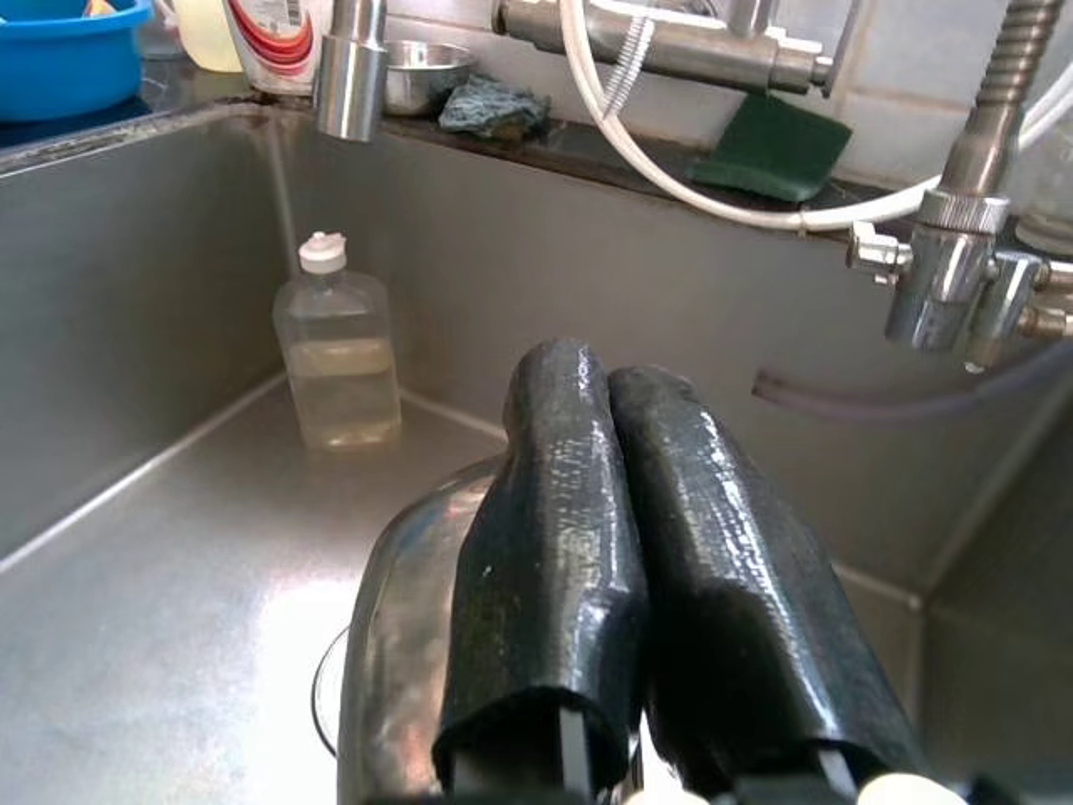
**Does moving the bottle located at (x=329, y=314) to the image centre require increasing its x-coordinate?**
Yes.

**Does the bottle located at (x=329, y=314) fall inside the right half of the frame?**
No.

